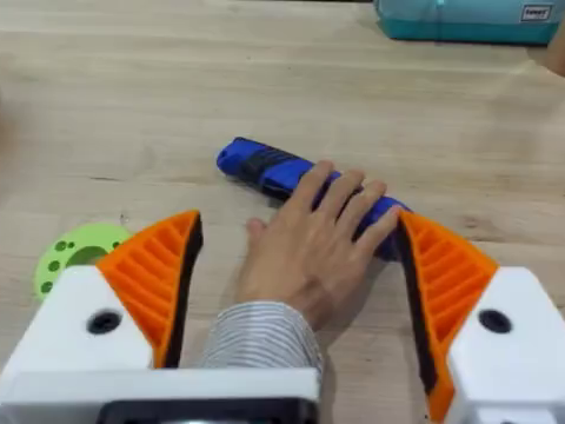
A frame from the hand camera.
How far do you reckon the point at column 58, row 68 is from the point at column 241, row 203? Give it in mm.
Approximately 236 mm
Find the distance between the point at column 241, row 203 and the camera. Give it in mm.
Approximately 429 mm
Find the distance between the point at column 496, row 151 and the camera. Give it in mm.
Approximately 442 mm
